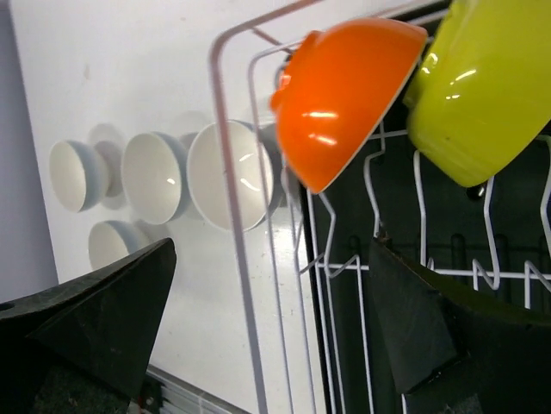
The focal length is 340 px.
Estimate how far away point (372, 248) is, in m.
0.147
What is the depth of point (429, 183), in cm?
26.8
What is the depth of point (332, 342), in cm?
32.5
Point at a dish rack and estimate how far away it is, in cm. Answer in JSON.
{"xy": [400, 185], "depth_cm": 27.4}
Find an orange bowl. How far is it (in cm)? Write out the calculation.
Position in the image: (349, 71)
Endpoints: (287, 160), (383, 19)
Span in the image = sqrt((383 - 287)^2 + (160 - 19)^2) = 171 px
Actual span: about 9.4 cm
Depth = focal length * actual span / span in the image = 340 * 9.4 / 171 = 18.7 cm
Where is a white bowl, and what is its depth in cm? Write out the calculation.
Position in the image: (79, 172)
Endpoints: (70, 141), (88, 208)
Span in the image = sqrt((88 - 70)^2 + (208 - 141)^2) = 69 px
Actual span: about 10.8 cm
Depth = focal length * actual span / span in the image = 340 * 10.8 / 69 = 53.2 cm
